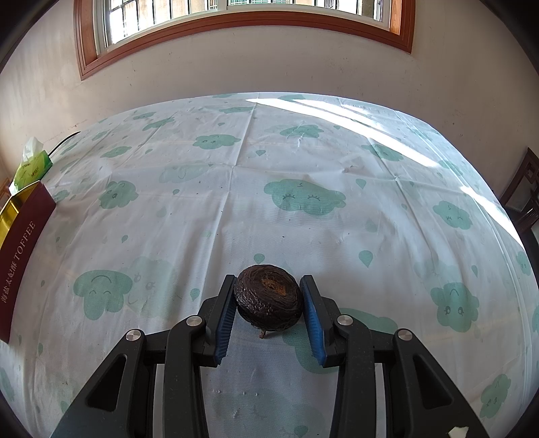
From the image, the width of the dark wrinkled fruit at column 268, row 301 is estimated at 0.03m.
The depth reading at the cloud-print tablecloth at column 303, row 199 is 0.18m.
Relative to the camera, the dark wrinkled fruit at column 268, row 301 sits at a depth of 0.09m.
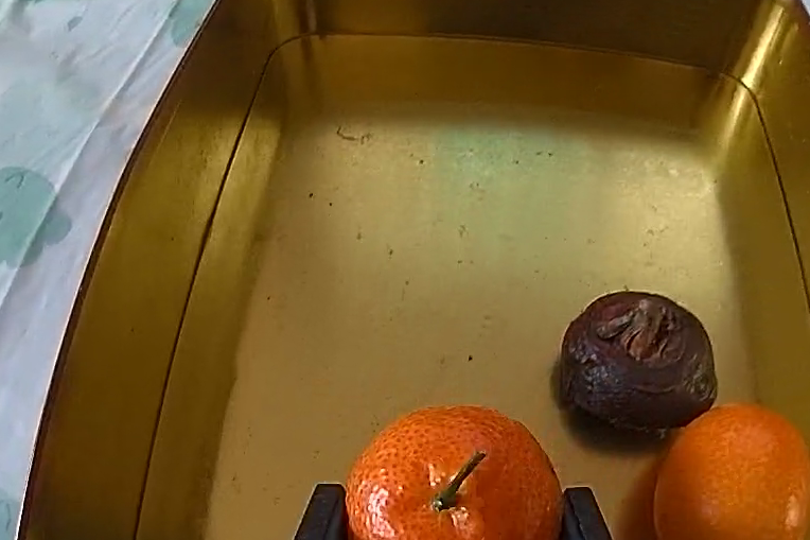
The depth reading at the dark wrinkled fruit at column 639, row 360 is 0.14m.
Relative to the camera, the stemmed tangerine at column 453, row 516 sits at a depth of 0.10m.
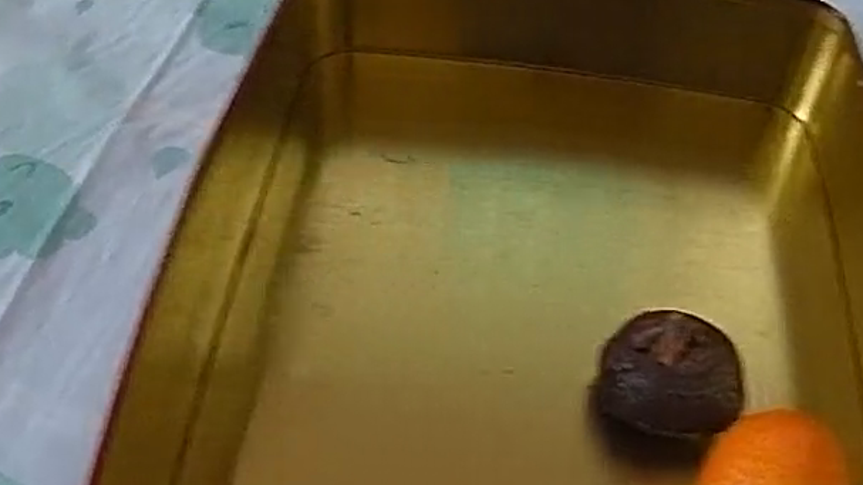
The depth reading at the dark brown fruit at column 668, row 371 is 0.20m.
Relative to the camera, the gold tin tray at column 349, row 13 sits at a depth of 0.28m.
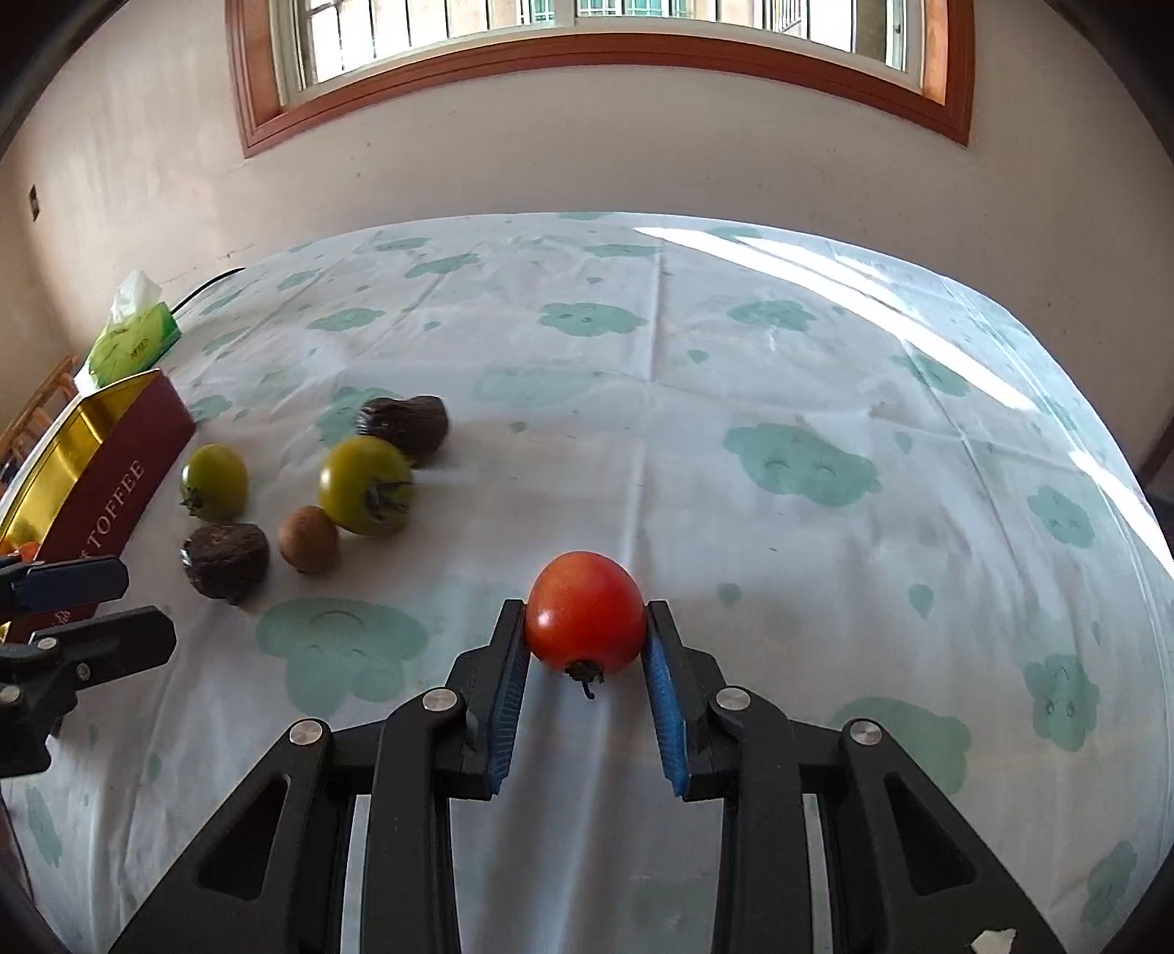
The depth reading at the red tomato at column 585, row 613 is 0.10m.
